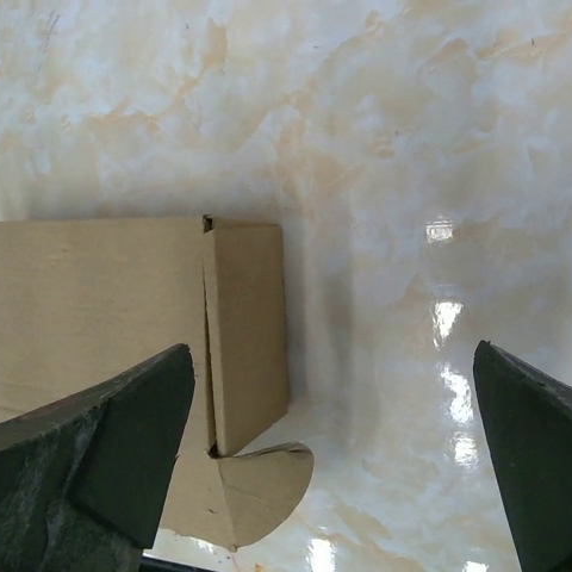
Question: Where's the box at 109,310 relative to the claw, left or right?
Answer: Pretty sure it's left.

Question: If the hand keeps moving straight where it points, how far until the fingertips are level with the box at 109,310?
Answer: 3.7 centimetres along the approach axis.

